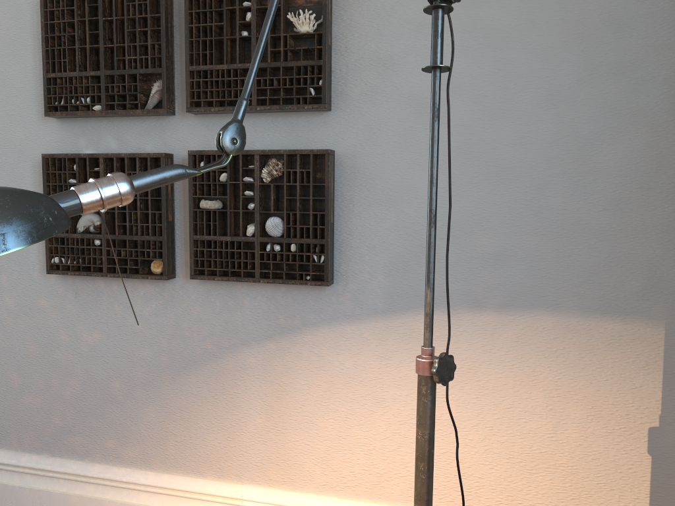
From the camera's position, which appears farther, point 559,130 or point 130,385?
point 130,385

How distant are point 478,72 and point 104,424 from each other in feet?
5.63

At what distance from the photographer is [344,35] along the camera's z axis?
179 cm

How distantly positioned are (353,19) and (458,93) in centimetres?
40

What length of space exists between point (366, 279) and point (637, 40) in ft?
3.31

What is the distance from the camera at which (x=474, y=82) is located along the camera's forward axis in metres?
1.70

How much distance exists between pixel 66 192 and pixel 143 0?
153 cm

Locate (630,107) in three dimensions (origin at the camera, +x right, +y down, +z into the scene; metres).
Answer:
(0.80, -0.39, 1.61)

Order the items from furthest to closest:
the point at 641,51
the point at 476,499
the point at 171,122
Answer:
the point at 171,122
the point at 476,499
the point at 641,51

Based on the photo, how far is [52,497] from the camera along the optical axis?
2.08m

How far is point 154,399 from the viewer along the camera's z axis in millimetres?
2009

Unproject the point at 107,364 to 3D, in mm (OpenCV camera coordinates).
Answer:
(-808, 403, 2050)

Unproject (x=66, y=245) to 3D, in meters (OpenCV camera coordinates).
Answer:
(-0.93, -0.01, 2.00)

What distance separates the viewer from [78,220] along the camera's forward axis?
2028 mm

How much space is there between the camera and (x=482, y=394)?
1.74 metres

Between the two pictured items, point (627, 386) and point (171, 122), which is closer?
point (627, 386)

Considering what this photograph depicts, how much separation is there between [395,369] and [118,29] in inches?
55.8

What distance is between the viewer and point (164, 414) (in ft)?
6.57

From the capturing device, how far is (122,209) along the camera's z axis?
6.46 ft

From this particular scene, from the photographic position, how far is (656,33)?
1.58 metres

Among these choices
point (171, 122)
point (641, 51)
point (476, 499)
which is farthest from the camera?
point (171, 122)

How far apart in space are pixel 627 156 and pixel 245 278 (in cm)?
117

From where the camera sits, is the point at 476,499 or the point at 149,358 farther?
the point at 149,358
